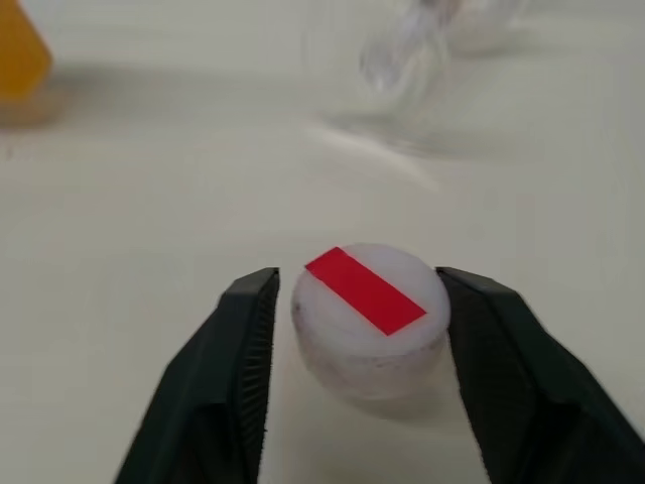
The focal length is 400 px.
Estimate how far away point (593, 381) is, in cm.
6.4
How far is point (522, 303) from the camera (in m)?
0.076
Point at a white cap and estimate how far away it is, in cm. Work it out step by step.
Position in the image: (371, 303)
Edges: (292, 316), (449, 316)
Span in pixels = 449 - 292 = 157 px
Physical span ≈ 3.4 cm
Depth = focal length · physical span / span in pixels = 400 · 3.4 / 157 = 8.7 cm
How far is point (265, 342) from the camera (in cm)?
8.1
